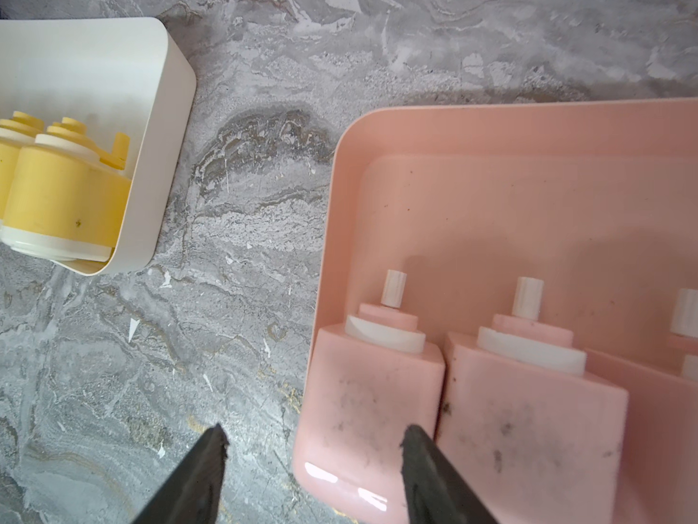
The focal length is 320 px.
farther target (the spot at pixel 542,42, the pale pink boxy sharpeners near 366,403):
the spot at pixel 542,42
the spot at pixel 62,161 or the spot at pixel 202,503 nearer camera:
the spot at pixel 202,503
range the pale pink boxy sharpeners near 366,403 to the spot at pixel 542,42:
219 millimeters
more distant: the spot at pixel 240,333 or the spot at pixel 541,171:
the spot at pixel 240,333
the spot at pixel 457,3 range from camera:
218 millimeters
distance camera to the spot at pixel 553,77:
202 millimeters
